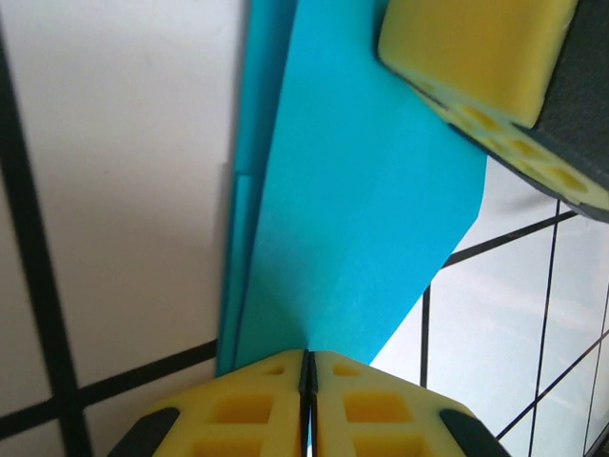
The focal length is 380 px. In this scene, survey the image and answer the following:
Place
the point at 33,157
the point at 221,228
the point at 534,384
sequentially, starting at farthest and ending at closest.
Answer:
1. the point at 534,384
2. the point at 221,228
3. the point at 33,157

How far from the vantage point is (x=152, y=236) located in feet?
0.224

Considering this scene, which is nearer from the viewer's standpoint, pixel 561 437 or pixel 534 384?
pixel 534 384

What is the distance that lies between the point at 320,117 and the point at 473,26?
1.34 inches

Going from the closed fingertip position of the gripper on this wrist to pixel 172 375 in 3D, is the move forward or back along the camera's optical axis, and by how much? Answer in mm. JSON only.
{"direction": "back", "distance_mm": 19}

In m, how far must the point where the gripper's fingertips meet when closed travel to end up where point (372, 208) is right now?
0.044

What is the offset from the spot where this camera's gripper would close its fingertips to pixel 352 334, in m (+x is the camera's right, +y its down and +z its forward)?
(0.012, -0.006, 0.010)

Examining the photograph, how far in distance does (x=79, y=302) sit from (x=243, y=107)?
0.046m

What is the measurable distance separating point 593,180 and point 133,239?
3.35 inches

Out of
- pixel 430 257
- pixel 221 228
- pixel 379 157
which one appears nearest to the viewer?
pixel 221 228

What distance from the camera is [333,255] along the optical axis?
3.70 inches

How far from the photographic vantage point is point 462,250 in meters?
0.132

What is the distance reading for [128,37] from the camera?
61mm

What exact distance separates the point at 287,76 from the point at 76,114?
4.0 cm

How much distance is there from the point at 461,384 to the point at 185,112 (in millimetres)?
141

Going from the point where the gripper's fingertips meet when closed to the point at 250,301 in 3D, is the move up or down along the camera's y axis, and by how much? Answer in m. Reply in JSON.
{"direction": "up", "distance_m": 0.019}

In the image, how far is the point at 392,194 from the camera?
0.337 ft

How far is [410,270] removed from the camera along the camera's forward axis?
114mm

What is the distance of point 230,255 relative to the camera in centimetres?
7.8

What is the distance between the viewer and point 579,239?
20.0cm

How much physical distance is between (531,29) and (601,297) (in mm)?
249

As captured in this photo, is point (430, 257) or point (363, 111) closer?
point (363, 111)

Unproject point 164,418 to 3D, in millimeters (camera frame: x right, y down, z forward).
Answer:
(-23, 31, 61)

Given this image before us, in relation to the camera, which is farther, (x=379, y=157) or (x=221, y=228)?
(x=379, y=157)

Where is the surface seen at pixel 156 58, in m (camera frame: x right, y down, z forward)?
(-0.025, -0.029, 0.064)

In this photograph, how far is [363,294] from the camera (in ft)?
0.338

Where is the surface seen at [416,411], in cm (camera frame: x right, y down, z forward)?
(1.9, 3.0, 6.3)
